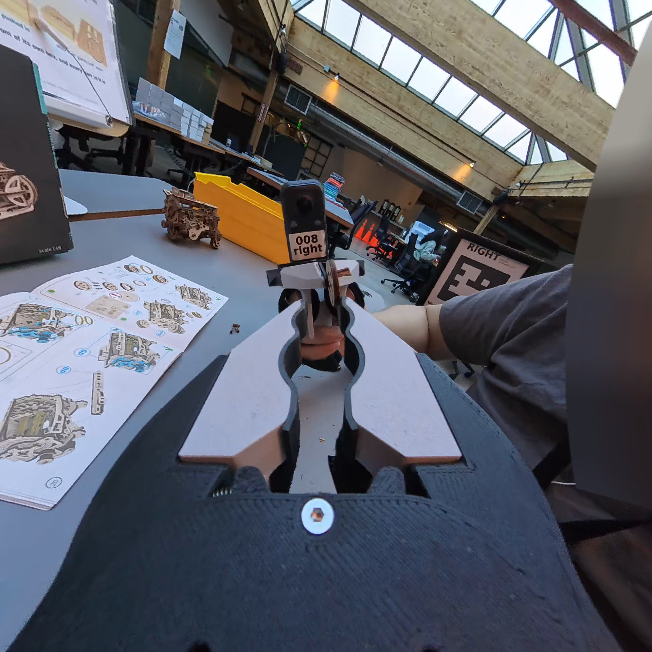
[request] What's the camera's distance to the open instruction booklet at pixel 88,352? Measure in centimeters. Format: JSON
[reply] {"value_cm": 22.5}
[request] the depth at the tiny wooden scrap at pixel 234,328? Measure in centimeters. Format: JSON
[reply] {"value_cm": 36.0}
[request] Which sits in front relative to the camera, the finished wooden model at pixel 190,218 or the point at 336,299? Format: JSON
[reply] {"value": "point at 336,299"}
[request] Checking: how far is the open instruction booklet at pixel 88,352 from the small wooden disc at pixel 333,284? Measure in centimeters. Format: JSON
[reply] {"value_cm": 21.6}
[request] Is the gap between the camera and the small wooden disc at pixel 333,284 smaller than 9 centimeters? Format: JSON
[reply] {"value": false}
